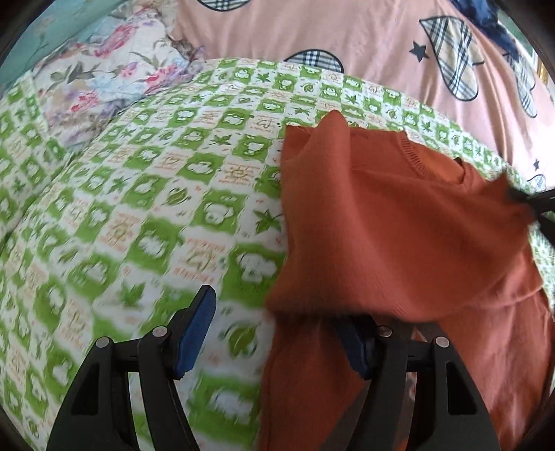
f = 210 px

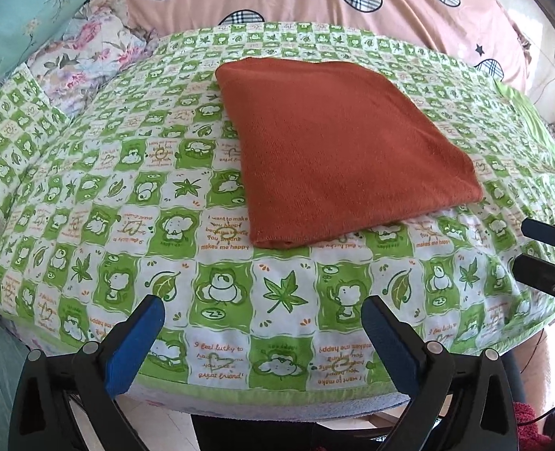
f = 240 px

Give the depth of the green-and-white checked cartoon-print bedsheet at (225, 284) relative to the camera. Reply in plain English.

0.149 m.

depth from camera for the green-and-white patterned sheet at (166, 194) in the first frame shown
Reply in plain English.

Somewhere near 0.178 m.

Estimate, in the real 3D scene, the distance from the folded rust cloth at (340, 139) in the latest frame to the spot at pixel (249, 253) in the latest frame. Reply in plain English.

Close to 0.131 m.

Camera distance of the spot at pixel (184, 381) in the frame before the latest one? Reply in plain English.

Somewhere near 0.095 m.

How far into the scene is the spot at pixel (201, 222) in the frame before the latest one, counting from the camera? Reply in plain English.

That's 0.165 m.

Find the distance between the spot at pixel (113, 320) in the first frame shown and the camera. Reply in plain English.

The spot at pixel (113, 320) in the first frame shown sits about 0.106 m away.

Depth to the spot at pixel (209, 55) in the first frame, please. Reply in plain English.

It's roughly 0.337 m from the lens.

